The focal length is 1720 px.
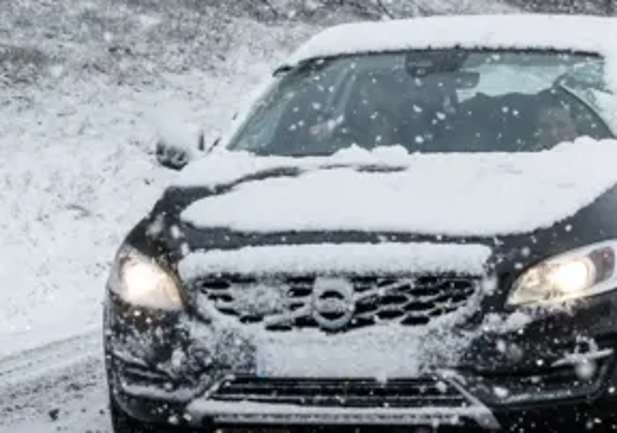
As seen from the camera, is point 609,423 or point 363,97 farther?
point 363,97

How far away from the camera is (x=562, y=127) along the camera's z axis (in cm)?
692

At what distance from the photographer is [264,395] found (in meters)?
5.75

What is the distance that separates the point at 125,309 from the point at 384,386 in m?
1.01

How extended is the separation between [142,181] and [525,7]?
1770cm

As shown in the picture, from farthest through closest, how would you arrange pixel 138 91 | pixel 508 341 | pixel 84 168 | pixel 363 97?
pixel 138 91
pixel 84 168
pixel 363 97
pixel 508 341

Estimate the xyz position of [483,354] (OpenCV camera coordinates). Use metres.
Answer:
(0.57, 0.45, 5.63)

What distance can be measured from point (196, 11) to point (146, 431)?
20105mm

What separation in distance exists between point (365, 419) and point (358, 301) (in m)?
0.39

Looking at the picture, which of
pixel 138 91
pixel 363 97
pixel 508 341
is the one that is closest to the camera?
pixel 508 341

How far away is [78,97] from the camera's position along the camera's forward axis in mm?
19341

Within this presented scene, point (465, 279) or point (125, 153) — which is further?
point (125, 153)

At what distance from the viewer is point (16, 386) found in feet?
27.8

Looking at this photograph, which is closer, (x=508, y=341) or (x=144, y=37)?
(x=508, y=341)

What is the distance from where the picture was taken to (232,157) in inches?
273

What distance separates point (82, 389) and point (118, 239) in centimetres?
542

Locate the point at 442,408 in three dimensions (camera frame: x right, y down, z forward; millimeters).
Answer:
(439, 629, 5654)

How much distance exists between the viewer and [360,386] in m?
5.65

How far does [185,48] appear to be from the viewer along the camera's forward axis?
22892mm

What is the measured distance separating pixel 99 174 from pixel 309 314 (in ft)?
34.7

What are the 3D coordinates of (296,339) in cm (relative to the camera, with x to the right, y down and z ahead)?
(-4, 40, 568)

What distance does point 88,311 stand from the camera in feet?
36.7

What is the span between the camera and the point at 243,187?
6351mm
